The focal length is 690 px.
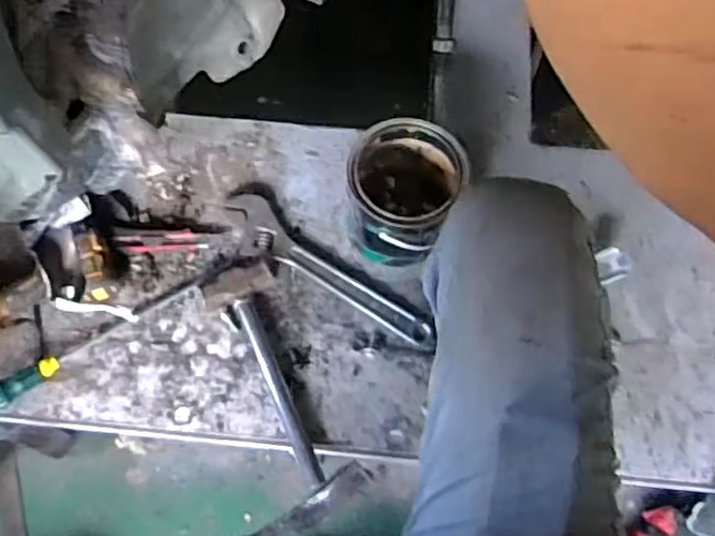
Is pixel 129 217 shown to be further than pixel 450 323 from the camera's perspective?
Yes

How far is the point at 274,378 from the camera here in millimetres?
938

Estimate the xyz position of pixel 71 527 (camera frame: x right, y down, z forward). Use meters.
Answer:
(-0.584, 0.530, 1.375)

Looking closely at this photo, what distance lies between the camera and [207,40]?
0.681 m

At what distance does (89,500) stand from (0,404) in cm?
57.1

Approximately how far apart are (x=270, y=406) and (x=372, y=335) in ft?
0.575

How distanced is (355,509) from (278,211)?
2.242 feet

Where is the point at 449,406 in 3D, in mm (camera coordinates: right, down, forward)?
(78, 117, 582)

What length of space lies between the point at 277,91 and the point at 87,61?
124.0 centimetres

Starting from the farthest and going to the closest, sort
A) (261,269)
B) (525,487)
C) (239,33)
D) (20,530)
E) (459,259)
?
(20,530), (261,269), (239,33), (459,259), (525,487)

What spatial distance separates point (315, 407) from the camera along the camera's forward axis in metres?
0.945

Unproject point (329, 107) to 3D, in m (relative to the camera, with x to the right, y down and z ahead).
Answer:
(-0.072, -0.410, 1.752)

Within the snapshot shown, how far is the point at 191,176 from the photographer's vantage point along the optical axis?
3.480 feet

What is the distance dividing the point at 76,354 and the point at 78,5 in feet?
1.997

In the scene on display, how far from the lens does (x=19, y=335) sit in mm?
950

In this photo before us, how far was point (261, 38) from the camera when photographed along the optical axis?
72.2 cm

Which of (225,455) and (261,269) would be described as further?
(225,455)

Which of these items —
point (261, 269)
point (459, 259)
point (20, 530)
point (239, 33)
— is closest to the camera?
point (459, 259)

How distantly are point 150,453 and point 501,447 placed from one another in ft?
3.513

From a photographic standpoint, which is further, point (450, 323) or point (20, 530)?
point (20, 530)

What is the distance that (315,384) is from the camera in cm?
95.3

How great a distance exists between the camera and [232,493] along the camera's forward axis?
1409 millimetres

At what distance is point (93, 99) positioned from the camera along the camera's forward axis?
55.4 centimetres
